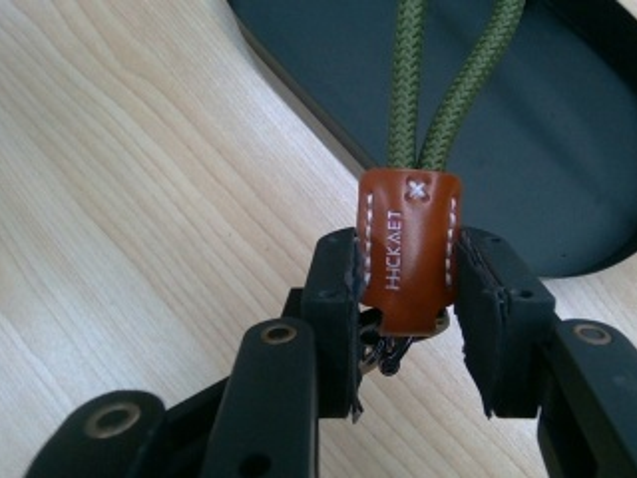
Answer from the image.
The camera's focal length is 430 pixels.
1. width of the brown leather tag, in cm?
1.9 centimeters wide.
2. Estimate how far the black oval tray near [576, 160] lies from the brown leather tag near [409, 198] in the physical scene. Answer in cm.
About 19.2 centimeters.
3. How much does the brown leather tag measure along its longest side, in cm?
It's about 3.3 centimeters long.
4. The brown leather tag or the black oval tray, which one's closer?
the brown leather tag
